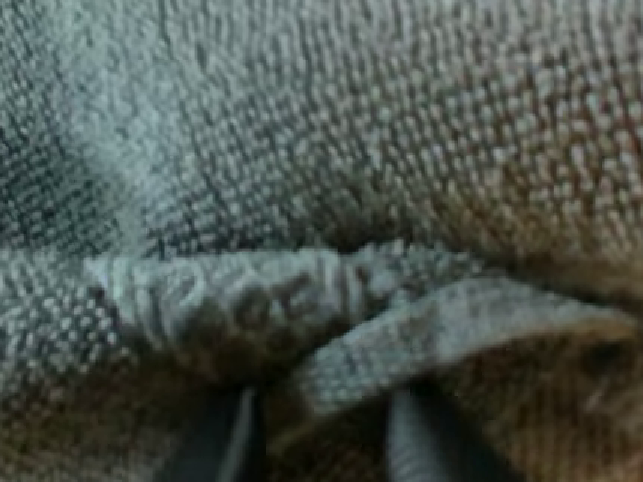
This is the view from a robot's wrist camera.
Input: What distance separates pixel (202,332) from the camera? Use inches.
Output: Around 5.1 in
Input: So how far away from us is the towel at (238,138) in this picture? Use inches.
Output: Around 5.3 in
Input: What depth does the camera see pixel (397,144) at? Use inches.
Output: Around 5.2 in
